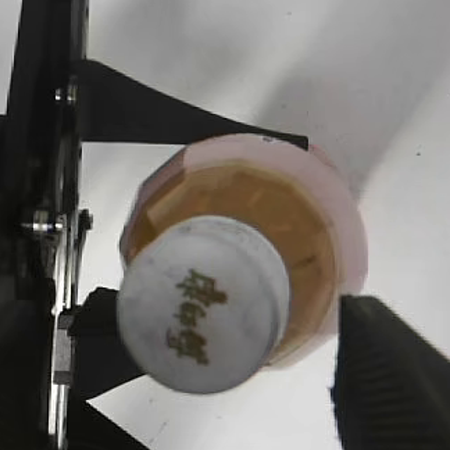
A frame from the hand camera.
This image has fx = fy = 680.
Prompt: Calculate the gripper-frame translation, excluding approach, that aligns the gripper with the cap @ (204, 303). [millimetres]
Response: 3 millimetres to the right and 7 millimetres up.

